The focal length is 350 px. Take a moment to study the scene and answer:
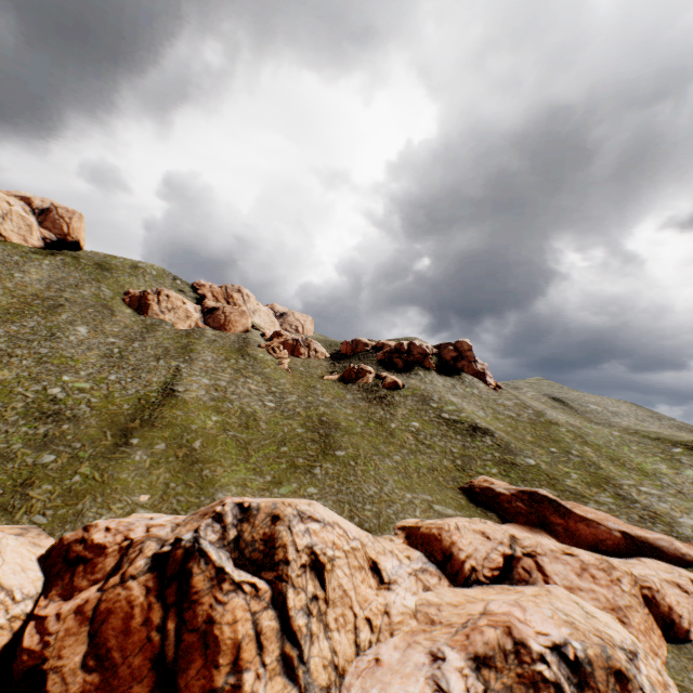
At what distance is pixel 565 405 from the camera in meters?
77.4

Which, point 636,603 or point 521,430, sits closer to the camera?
point 636,603

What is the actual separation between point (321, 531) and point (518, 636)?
1067cm

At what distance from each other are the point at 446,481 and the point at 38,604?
32963 millimetres

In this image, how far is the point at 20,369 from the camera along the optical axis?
4219cm

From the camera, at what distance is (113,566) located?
17891mm

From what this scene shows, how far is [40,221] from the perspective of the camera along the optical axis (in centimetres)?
7844

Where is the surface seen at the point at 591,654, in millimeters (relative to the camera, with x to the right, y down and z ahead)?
(10667, 13398, 15070)

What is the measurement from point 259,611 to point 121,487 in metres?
19.0

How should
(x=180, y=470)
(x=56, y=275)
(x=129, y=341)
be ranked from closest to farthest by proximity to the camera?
(x=180, y=470) < (x=129, y=341) < (x=56, y=275)

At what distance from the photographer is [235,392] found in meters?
49.1

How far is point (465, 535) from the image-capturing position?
25641 mm

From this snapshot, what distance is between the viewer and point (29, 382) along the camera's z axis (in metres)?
40.5

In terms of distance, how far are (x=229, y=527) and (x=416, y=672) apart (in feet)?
37.6

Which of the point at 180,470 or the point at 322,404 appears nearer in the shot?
the point at 180,470

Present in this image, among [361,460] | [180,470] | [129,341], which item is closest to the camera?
[180,470]

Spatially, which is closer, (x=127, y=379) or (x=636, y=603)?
(x=636, y=603)

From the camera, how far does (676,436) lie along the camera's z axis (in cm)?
5684

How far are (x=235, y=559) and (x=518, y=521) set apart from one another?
2594 centimetres

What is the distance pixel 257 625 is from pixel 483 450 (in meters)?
35.1

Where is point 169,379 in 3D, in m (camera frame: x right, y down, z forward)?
(-24.17, 4.51, 47.31)

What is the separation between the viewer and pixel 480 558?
949 inches

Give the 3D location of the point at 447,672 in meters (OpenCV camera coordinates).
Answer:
(4.27, 13.78, 14.62)
